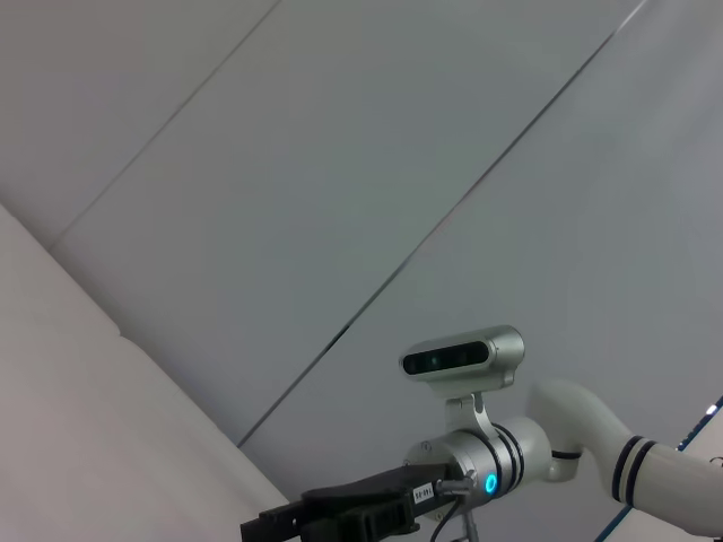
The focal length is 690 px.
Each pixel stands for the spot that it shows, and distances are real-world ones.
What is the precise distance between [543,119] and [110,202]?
60.1 centimetres

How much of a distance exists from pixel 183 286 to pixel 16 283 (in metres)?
0.227

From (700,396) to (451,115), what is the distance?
458 mm

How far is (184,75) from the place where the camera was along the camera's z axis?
0.984 meters

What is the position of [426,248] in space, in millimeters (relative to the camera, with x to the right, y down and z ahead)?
(93, -35, 885)

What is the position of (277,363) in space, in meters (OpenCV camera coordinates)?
(-0.100, 0.114, 0.894)

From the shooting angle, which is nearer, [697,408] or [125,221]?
[697,408]

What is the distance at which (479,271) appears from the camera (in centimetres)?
86.9

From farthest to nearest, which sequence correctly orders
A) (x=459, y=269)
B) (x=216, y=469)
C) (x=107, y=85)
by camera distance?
(x=107, y=85), (x=459, y=269), (x=216, y=469)

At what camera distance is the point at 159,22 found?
100.1 centimetres

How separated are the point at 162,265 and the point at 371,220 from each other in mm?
294

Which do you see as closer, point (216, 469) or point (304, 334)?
point (216, 469)

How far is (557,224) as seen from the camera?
86.4 centimetres

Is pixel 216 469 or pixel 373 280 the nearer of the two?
pixel 216 469

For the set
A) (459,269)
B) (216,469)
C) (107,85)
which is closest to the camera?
(216,469)

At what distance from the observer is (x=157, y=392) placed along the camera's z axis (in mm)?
798

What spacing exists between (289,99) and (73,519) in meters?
0.648

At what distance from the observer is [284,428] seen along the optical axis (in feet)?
2.879

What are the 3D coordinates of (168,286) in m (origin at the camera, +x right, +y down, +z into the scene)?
(-0.252, 0.014, 0.938)

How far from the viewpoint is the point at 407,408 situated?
0.855 metres

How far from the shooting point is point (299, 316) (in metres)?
0.899

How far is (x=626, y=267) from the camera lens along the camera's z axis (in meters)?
0.842

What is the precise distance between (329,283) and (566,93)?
39.2 centimetres
